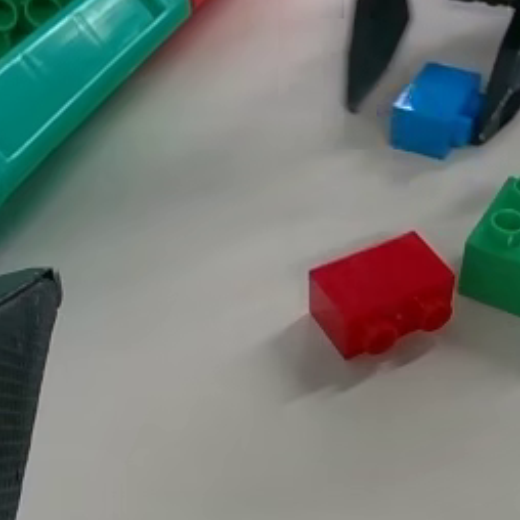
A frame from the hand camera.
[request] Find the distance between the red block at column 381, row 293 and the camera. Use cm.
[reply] I'd estimate 20.0cm.
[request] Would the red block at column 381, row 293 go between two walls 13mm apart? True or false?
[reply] False
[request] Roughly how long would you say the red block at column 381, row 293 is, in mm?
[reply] It's about 35mm long.
